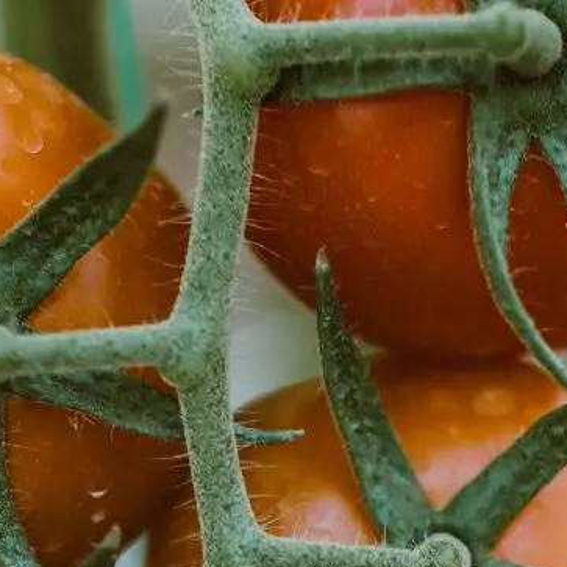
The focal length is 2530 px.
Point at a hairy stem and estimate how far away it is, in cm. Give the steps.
Pixel: (419, 38)
Opposite edges: (260, 41), (559, 35)
Apparent span = √((559 − 260)² + (41 − 35)²) = 299 px
Physical span ≈ 2.9 cm
Distance from the camera = focal length × physical span ÷ apparent span = 2530 × 2.9 ÷ 299 = 24.5 cm
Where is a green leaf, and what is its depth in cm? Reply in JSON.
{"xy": [491, 225], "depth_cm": 24.8}
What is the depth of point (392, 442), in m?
0.276
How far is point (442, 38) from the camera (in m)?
0.240
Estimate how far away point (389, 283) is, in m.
0.275
